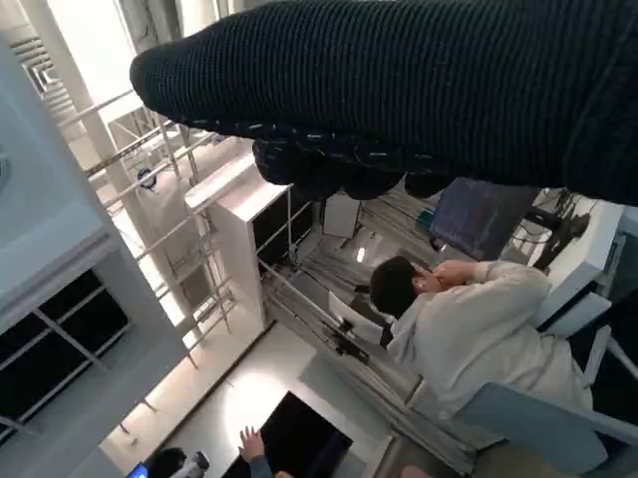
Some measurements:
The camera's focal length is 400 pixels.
From where this photo was taken, how far away is the spot at pixel (x=451, y=279)?
[a] 4.4 feet
[b] 2.1 feet
a
Calculate the distance from the spot at pixel (x=225, y=106) to the spot at pixel (x=451, y=279).
[a] 4.4 feet
[b] 8.6 feet
a
Between the spot at pixel (x=225, y=106) and the spot at pixel (x=399, y=349), what's closest to the camera?
[a] the spot at pixel (x=225, y=106)
[b] the spot at pixel (x=399, y=349)
a
